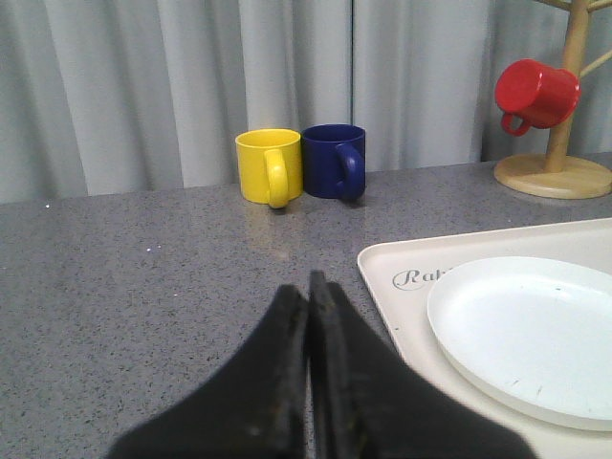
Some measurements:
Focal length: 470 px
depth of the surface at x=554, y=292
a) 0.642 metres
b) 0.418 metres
b
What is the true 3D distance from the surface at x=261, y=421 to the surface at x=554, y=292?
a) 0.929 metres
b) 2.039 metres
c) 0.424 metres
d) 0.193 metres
c
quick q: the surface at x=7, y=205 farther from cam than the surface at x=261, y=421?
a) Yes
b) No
a
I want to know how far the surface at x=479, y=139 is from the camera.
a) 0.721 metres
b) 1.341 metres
a
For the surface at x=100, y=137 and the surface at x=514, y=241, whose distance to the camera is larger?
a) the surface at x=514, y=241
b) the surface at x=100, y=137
b
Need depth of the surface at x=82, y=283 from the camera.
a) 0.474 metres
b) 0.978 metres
a
